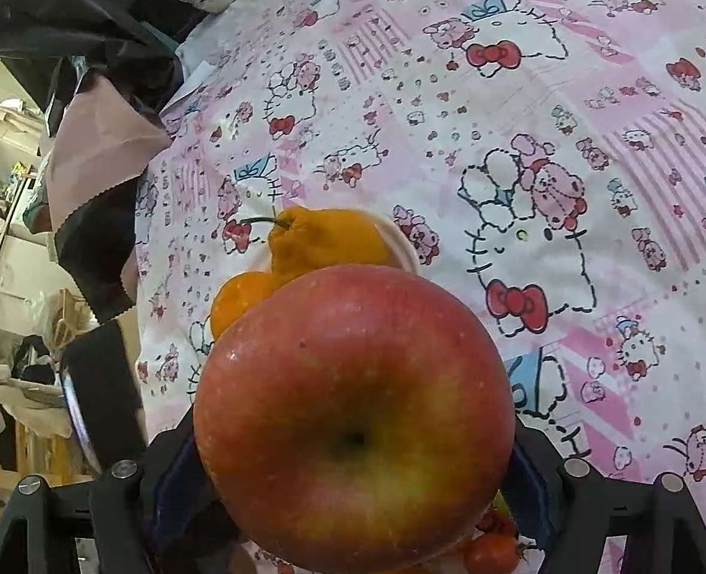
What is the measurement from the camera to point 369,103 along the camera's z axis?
347mm

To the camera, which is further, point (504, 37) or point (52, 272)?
point (52, 272)

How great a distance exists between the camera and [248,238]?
1.286 ft

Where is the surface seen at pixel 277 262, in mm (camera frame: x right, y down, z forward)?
(-49, -16, 237)

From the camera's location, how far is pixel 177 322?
0.421 m

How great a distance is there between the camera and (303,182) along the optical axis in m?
0.366

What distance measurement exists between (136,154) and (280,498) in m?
0.663

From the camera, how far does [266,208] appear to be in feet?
1.262

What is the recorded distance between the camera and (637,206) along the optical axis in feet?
0.569

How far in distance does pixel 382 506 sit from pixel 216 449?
0.130ft

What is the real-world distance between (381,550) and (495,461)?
3.4 centimetres

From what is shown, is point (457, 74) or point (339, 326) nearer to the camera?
point (339, 326)

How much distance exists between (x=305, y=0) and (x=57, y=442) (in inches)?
70.39

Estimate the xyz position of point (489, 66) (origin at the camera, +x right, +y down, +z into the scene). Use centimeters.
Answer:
(11.6, -18.9, 26.0)

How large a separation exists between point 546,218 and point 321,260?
0.150 m

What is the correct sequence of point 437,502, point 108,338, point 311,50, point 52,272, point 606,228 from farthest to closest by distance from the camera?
point 52,272
point 311,50
point 606,228
point 108,338
point 437,502

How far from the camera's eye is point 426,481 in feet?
0.240

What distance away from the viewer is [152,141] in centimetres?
57.0

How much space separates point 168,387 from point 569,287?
42.8 centimetres

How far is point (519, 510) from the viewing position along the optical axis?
0.075 meters

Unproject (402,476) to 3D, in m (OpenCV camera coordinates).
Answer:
(0.011, 0.042, 0.074)

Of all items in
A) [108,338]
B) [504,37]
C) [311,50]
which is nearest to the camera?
[108,338]

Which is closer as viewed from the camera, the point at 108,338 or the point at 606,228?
the point at 108,338
